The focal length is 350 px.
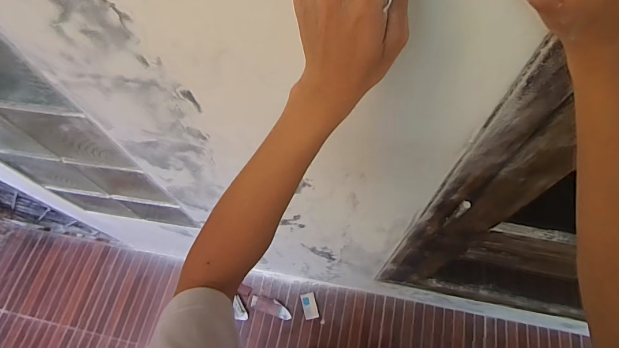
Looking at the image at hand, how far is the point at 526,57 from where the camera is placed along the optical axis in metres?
0.30

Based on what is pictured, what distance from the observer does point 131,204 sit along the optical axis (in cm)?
94.2

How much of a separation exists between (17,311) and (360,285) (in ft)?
4.63

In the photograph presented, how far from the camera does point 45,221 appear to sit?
1.52 metres

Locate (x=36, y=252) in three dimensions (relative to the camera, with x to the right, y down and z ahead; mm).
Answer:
(-1212, 347, 1565)

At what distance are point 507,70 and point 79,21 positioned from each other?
42.4cm

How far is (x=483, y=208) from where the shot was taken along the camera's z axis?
56.6 cm

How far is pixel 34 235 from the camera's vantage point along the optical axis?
157.4 cm

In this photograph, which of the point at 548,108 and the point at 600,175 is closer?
the point at 600,175

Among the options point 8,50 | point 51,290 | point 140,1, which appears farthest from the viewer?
point 51,290

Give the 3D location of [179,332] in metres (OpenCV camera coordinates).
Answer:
(-0.105, 0.128, 0.285)

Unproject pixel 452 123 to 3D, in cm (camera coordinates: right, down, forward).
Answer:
(16.0, -5.7, 39.5)

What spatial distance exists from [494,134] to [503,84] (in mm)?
78

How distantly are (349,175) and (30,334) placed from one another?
160.0 cm

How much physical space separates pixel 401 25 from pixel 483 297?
42.74 inches

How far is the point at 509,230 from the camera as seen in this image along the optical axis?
636 mm

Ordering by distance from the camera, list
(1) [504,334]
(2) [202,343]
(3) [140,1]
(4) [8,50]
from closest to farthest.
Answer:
(2) [202,343] < (3) [140,1] < (4) [8,50] < (1) [504,334]

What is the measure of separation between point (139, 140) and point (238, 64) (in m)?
0.30

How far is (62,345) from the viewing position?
139.0cm

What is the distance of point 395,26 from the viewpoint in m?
0.24

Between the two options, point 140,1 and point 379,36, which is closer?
point 379,36

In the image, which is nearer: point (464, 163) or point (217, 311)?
point (217, 311)

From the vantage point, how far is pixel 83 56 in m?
0.41
